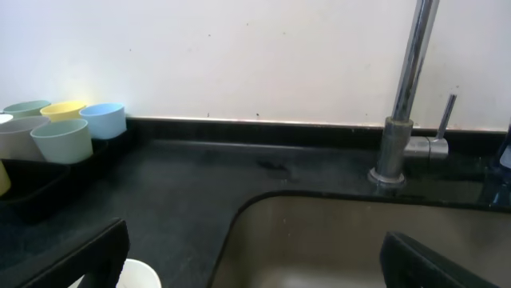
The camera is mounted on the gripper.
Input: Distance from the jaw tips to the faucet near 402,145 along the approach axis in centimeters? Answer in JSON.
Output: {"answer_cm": 25.5}
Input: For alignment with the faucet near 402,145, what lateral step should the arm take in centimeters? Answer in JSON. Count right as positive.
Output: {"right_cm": 20.3}
